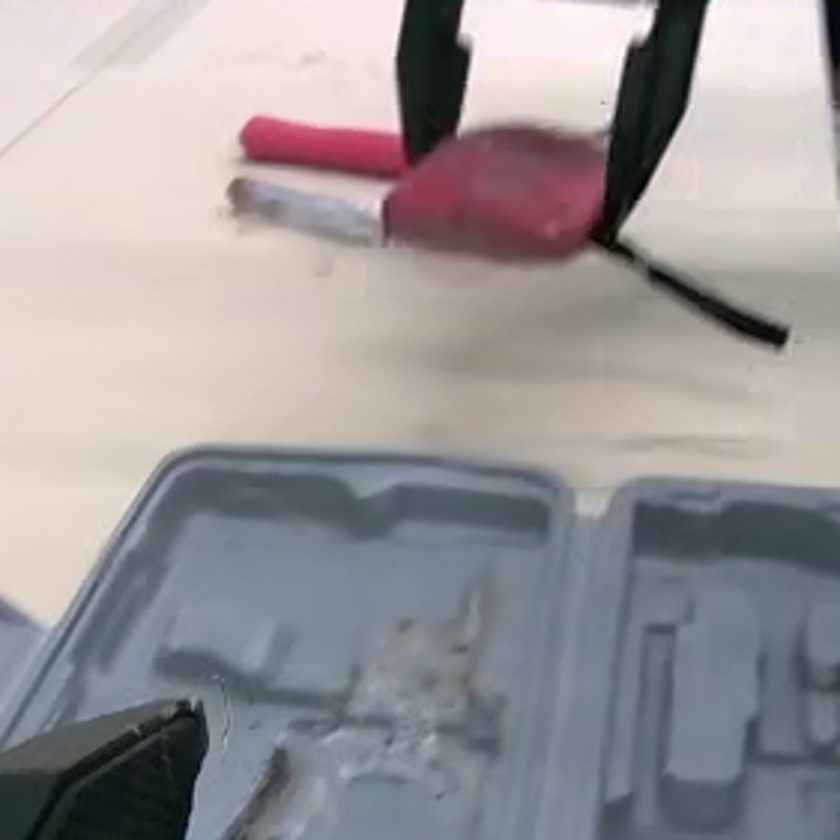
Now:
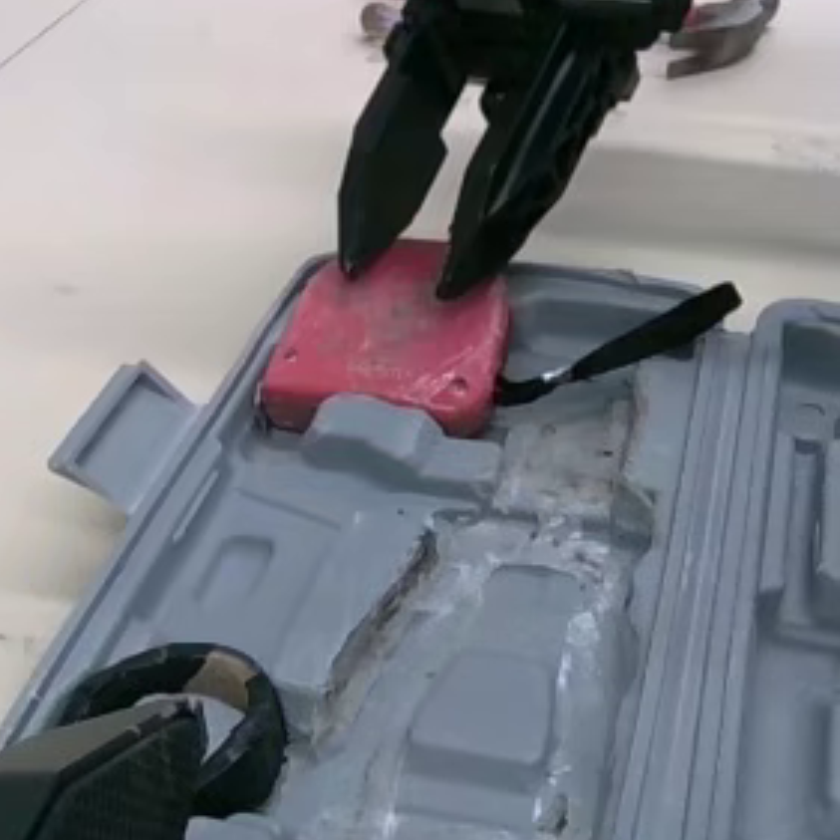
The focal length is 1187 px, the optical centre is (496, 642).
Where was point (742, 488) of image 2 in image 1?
[592, 683]
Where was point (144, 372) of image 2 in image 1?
out of view
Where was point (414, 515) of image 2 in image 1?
[266, 729]
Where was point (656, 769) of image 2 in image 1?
out of view
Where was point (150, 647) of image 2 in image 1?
out of view
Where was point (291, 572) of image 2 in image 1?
hidden
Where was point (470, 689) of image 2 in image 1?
out of view
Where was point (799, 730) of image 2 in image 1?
out of view
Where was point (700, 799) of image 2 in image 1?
out of view
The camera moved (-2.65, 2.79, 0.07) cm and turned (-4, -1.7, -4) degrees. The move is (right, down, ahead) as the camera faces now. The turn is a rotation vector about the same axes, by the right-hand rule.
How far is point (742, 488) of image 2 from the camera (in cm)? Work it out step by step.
In image 1: (592, 683)
Lens distortion: small
Without the rotation = (592, 683) rotated by (4, 1.7, 4) degrees = (627, 608)
Parallax in y = 608 - 488 = 120 px
Pixels from centre = 608 - 642 = -34 px
Depth = (focal length × move down - pixels from centre × move ahead) / parallax = (1187 × 2.79 - (-34) × 0.07) / 120 = (3311.73 - (-2.38)) / 120 = 3314.11 / 120 = 27.6 cm
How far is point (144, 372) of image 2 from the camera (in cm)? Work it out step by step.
In image 1: out of view, so can't triangulate
Depth ≈ 27.6 cm
